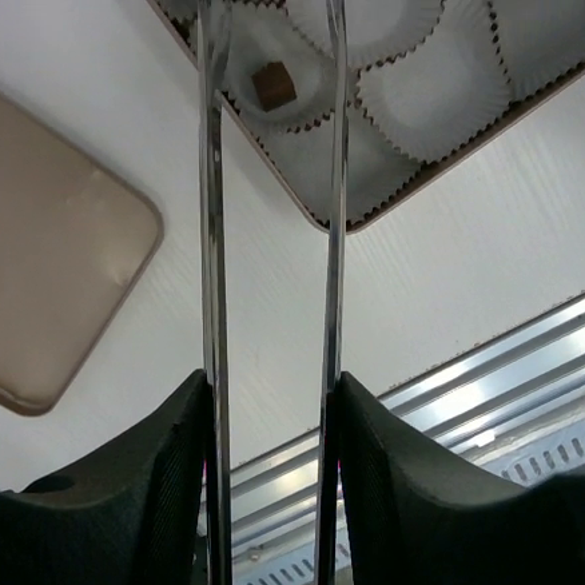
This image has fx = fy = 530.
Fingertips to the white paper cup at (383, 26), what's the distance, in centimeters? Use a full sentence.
The white paper cup at (383, 26) lies roughly 22.7 centimeters from the fingertips.
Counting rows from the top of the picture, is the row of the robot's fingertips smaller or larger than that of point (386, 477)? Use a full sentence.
The row number is smaller for the robot's fingertips.
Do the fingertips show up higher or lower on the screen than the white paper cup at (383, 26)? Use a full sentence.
In the frame, the fingertips appear lower than the white paper cup at (383, 26).
